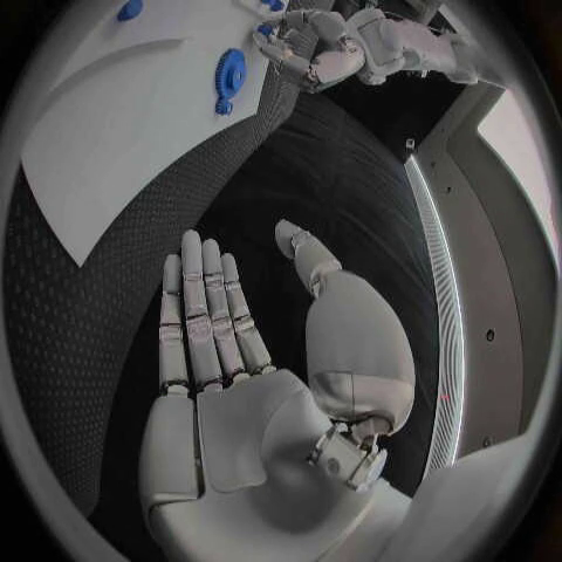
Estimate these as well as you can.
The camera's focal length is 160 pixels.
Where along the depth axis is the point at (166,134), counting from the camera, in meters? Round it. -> 0.12 m.
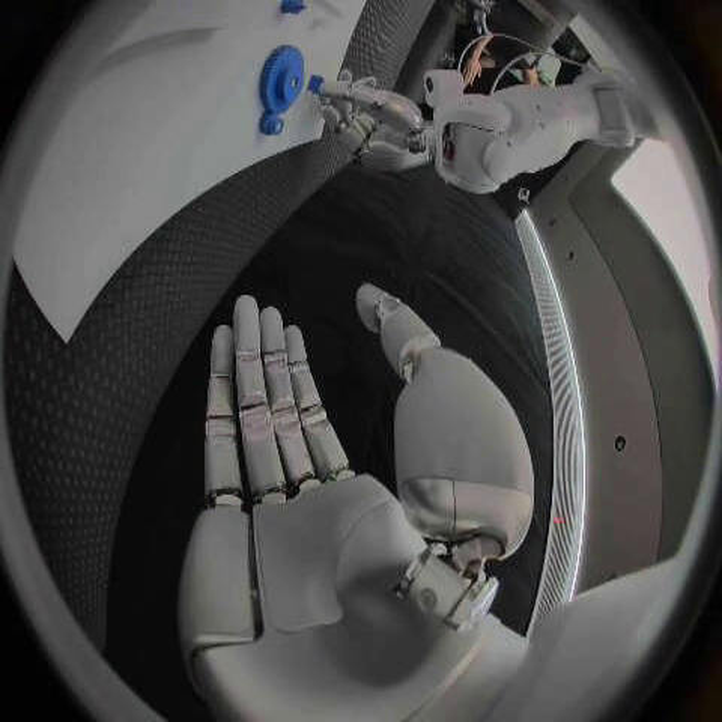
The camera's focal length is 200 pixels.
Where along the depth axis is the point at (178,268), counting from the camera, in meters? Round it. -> 0.15 m.
